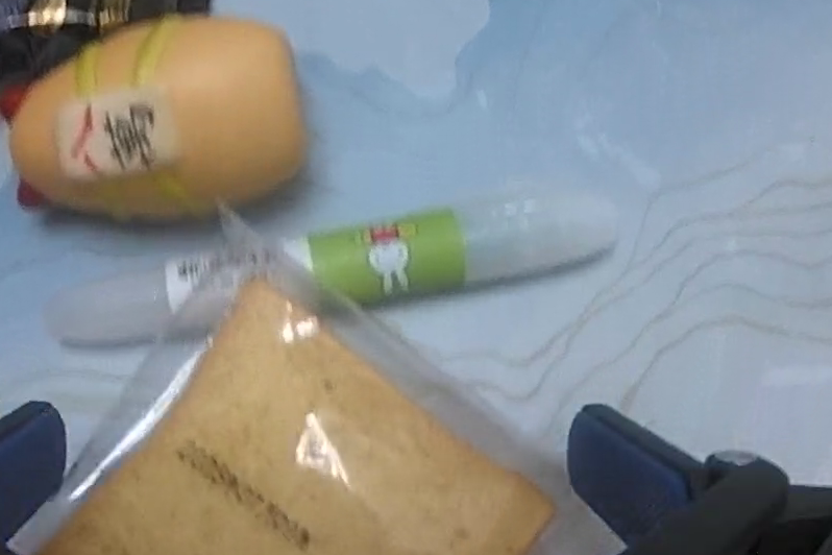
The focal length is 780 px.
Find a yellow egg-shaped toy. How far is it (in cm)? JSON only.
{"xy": [172, 117], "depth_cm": 16.3}
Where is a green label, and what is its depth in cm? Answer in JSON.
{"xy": [375, 263], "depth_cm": 17.6}
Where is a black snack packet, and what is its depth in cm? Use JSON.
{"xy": [27, 4], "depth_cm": 19.8}
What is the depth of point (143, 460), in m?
0.14
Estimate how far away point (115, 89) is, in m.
0.17
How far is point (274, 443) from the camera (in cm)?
14.0
